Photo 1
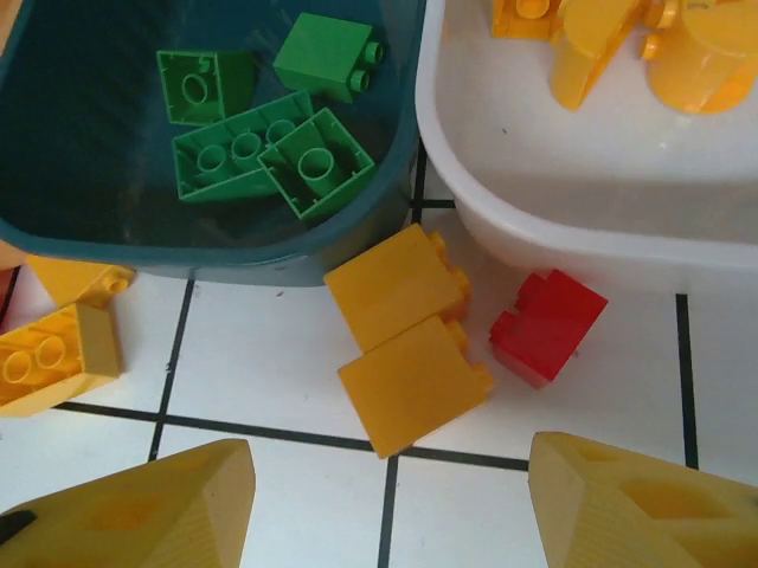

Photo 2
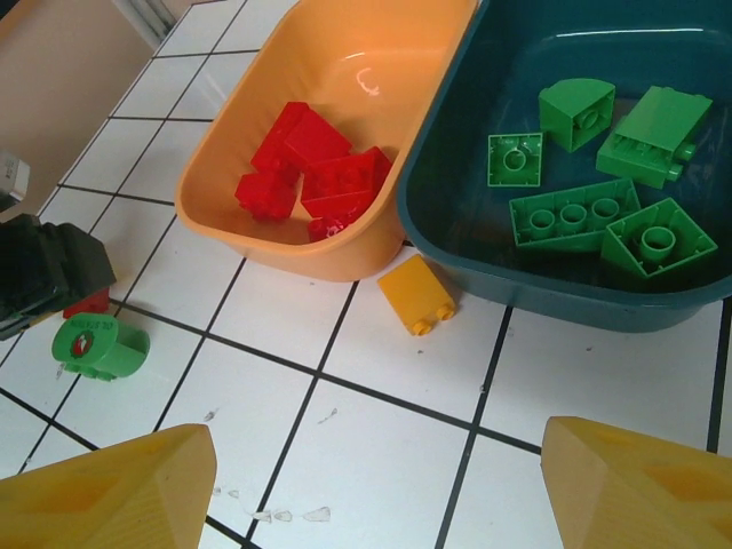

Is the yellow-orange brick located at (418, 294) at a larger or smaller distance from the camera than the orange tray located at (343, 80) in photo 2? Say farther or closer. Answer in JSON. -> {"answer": "closer"}
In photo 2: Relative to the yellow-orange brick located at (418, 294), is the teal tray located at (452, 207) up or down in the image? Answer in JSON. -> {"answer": "up"}
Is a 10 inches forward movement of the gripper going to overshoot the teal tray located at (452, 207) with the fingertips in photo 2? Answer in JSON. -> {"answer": true}
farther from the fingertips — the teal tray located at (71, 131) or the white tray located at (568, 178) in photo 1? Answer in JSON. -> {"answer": "teal tray"}
